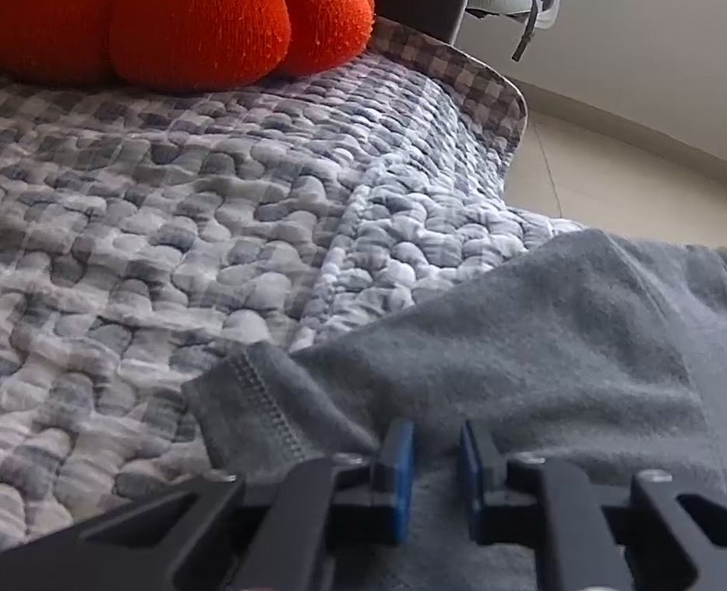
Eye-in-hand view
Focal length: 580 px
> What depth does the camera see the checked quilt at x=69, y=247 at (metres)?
Roughly 0.220 m
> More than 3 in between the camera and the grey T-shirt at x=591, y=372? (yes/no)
Yes
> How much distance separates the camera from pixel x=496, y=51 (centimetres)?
Roughly 204.7 cm
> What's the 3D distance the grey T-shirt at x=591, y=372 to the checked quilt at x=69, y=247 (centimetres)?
Roughly 20.6 cm
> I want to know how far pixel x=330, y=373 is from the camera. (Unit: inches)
Roughly 6.5 in
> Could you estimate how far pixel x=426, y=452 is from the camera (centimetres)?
Roughly 15.3 cm
